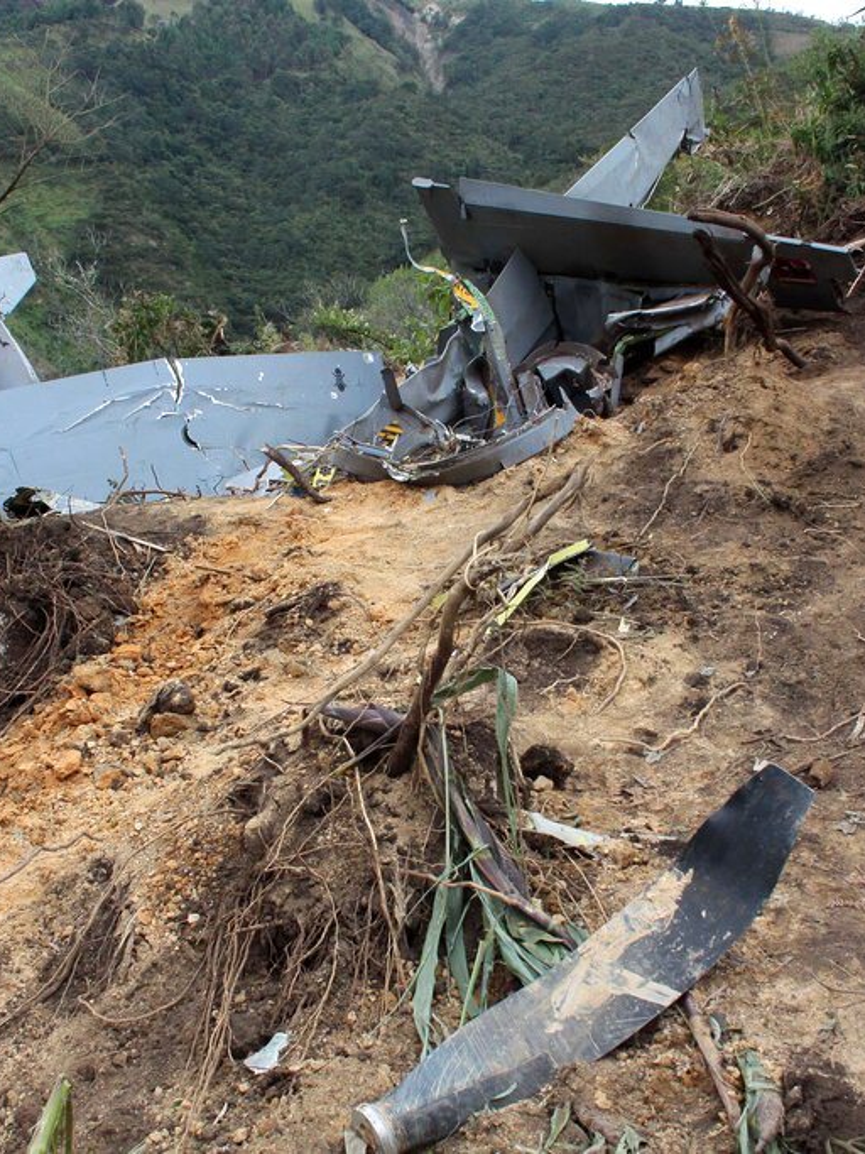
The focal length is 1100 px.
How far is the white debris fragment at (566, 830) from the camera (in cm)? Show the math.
Edges: (523, 819), (609, 849)
Physical size ≈ 23.2 cm
Size in the image = √((609 − 523)² + (849 − 819)²) = 91 px
Depth = focal length × physical size ÷ size in the image = 1100 × 23.2 ÷ 91 = 280.4 cm
